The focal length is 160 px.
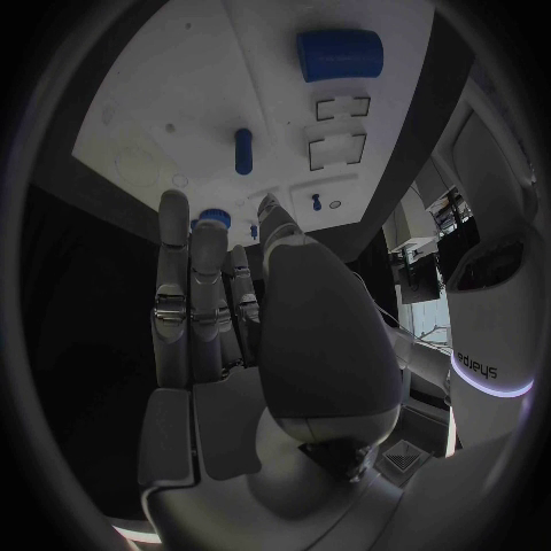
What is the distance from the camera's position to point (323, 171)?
0.198 m

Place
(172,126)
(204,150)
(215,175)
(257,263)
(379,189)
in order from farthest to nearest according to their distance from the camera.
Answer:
(257,263) → (379,189) → (215,175) → (204,150) → (172,126)

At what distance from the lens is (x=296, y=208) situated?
270mm

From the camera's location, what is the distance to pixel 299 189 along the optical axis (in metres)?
0.225

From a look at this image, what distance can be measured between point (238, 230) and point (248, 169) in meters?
0.205

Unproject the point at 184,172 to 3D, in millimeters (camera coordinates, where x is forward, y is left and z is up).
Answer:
(159, 108, 102)

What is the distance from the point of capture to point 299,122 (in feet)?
0.434

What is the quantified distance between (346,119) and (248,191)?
0.154 metres

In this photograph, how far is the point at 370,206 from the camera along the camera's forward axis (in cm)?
28.6

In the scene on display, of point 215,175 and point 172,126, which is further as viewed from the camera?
point 215,175

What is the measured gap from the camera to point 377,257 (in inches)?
51.51

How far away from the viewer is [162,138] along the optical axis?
107 millimetres

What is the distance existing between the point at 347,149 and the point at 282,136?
0.075m

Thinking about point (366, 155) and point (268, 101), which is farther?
point (366, 155)

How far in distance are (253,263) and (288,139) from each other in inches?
15.88

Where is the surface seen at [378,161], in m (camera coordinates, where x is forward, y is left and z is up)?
(0.173, -0.158, 0.135)

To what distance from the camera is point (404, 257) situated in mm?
1328

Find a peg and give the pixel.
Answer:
(242,150)

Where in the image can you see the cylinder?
[340, 54]
